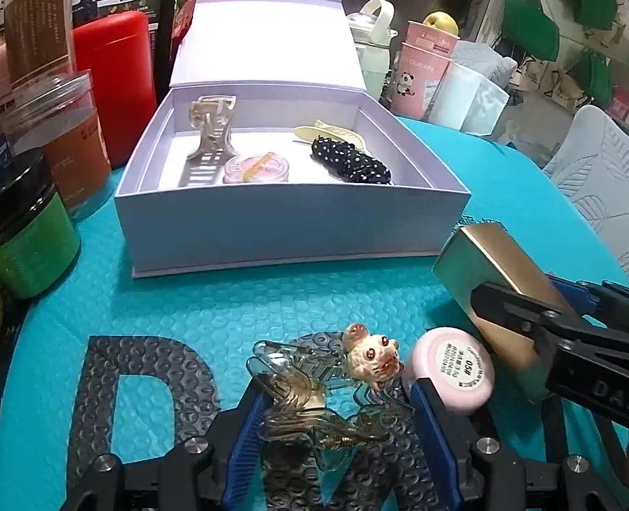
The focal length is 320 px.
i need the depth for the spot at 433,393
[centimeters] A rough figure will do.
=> 9 cm
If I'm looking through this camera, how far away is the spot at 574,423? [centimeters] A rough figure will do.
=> 14 cm
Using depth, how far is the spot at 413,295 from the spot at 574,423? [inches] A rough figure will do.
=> 6 in
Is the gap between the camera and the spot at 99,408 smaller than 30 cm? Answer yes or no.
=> Yes
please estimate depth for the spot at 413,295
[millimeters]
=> 201 mm
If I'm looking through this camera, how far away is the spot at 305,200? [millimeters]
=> 176 mm
